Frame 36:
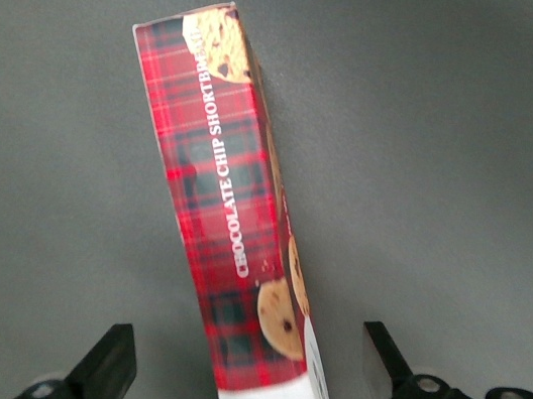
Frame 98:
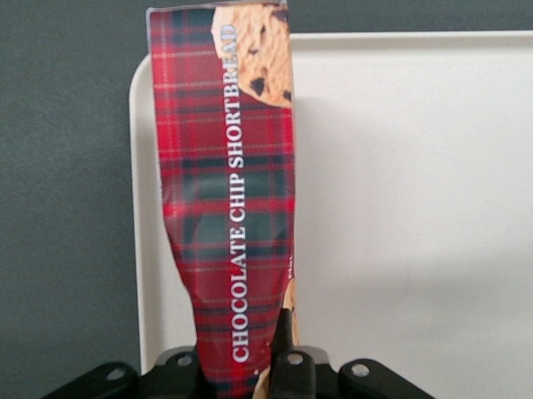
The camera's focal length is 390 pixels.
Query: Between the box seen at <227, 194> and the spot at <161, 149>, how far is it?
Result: It's about 22mm.
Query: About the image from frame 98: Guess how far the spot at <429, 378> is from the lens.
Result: Close to 210mm.
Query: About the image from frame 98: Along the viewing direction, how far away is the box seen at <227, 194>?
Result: I'd say 110mm.
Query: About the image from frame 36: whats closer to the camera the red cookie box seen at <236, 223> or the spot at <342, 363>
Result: It's the red cookie box seen at <236, 223>.
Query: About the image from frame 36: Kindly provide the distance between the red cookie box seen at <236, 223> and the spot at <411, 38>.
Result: I get 159mm.
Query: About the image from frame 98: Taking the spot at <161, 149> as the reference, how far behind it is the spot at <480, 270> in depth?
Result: 104mm more distance.
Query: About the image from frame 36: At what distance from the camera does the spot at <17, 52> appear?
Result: 228mm, roughly.
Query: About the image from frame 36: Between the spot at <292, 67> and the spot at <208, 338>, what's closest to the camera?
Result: That's the spot at <208, 338>.
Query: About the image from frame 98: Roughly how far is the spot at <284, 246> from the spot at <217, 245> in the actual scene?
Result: Around 19mm, point to point.
